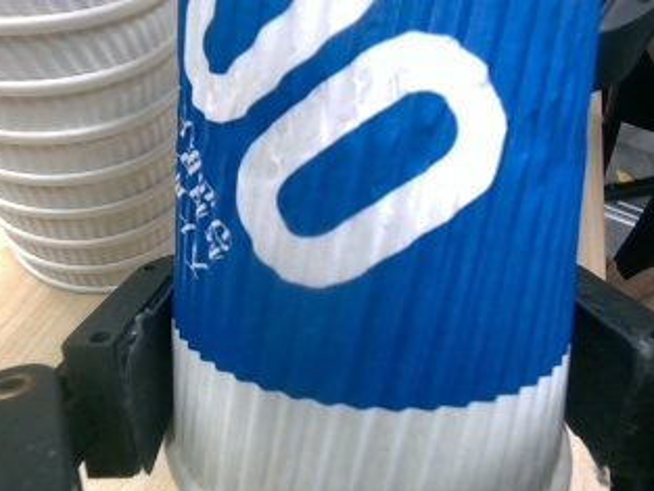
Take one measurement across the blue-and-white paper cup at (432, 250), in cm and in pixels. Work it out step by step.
True span ≈ 4.9 cm
Edges: (177, 243), (572, 255)
Apparent span = √((572 − 177)² + (255 − 243)²) = 395 px
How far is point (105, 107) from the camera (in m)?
0.117
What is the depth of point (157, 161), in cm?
14.4
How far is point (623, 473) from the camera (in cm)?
6.6
